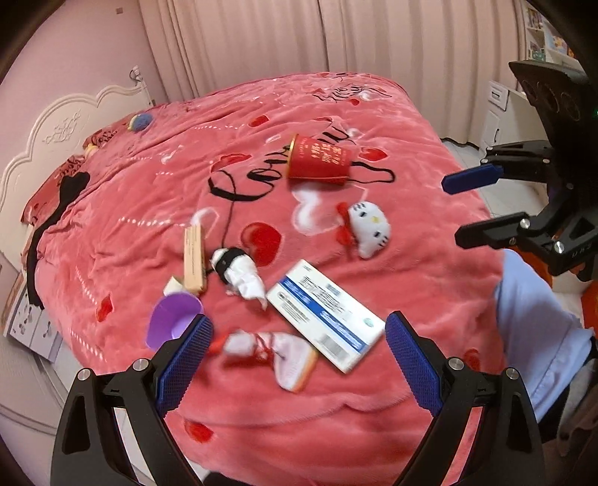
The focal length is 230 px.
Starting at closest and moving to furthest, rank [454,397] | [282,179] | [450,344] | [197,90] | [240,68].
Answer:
[454,397], [450,344], [282,179], [240,68], [197,90]

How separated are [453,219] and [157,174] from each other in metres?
0.626

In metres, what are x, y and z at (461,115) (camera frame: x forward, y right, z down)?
(1.266, 1.362, -1.174)

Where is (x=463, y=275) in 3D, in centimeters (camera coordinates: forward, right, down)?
(23.2, 20.8, 2.3)

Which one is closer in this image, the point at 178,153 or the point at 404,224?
the point at 404,224

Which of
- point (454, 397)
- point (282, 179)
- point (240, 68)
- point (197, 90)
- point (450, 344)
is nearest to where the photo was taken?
point (454, 397)

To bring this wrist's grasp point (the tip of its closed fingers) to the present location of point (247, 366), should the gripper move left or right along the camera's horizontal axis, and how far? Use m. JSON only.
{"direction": "left", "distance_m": 0.046}

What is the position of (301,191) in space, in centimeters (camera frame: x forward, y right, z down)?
(29.6, 0.7, -8.6)

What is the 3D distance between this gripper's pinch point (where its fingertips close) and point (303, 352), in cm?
8.2

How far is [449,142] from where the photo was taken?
1.511 meters

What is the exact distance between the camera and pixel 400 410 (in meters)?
0.152

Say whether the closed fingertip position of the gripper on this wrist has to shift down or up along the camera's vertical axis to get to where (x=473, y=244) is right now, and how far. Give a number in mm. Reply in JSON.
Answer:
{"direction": "up", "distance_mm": 43}

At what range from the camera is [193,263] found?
26.9cm

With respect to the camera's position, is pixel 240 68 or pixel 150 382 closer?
pixel 150 382

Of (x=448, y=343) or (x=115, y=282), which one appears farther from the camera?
(x=115, y=282)

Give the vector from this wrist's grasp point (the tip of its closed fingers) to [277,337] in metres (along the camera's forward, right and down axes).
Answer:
(0.073, -0.017, 0.039)

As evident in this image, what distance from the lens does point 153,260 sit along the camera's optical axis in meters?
0.309

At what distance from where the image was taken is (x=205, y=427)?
16.3cm

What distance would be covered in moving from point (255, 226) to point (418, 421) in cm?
27.7

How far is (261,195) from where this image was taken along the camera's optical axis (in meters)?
0.300

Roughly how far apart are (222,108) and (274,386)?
1.005 metres

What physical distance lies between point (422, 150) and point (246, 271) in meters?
0.393

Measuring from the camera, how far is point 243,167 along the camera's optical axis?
364mm

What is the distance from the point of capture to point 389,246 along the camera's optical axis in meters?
0.252

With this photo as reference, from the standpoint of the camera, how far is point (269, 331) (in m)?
0.221

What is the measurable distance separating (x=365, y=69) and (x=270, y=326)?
1870 mm

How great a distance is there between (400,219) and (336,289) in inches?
5.04
